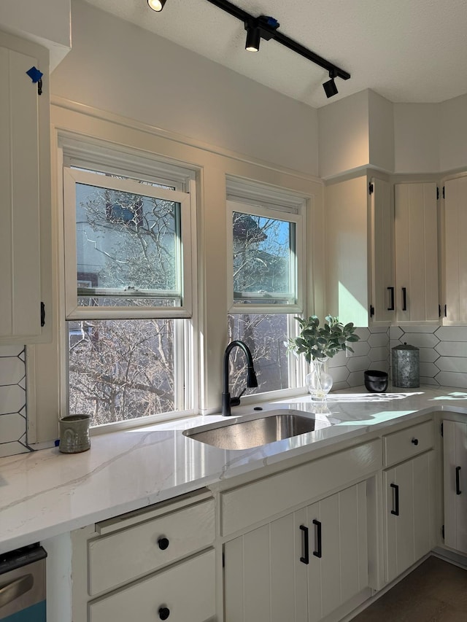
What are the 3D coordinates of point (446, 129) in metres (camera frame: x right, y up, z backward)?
(1.31, 1.12, -2.84)

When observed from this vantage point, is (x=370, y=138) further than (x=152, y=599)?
Yes

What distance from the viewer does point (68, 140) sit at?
1.85m

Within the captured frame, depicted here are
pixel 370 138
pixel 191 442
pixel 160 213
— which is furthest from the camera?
pixel 370 138

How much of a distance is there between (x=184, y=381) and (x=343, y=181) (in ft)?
5.11

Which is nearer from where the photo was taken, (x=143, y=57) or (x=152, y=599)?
(x=152, y=599)

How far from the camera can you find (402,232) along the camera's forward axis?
2861mm

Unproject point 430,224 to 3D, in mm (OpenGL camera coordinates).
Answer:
(1209, 534, -2832)

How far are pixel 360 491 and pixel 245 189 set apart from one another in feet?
5.35

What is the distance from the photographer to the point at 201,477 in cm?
142

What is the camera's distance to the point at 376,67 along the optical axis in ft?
7.97

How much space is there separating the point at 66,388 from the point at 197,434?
1.98ft

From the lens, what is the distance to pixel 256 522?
1.62m

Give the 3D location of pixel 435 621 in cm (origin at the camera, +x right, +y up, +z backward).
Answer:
(92, -142, -210)

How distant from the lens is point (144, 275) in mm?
2105

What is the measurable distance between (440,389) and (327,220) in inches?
51.3

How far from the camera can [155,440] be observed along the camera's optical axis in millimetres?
1839

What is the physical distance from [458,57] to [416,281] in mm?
1212

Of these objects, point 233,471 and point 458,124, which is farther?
point 458,124

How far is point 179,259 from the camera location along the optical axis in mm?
2229

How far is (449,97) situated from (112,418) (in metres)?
2.67

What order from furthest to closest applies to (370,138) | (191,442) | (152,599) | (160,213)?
(370,138) → (160,213) → (191,442) → (152,599)

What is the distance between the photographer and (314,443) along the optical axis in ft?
5.83
